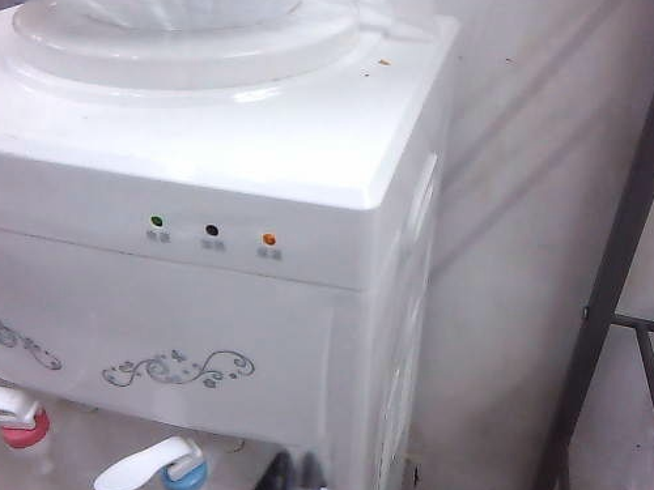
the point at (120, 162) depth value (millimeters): 240
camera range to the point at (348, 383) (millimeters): 270
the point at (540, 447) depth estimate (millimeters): 677
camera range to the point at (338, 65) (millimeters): 317
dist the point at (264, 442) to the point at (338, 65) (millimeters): 205
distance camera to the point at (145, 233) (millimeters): 250
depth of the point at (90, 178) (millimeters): 242
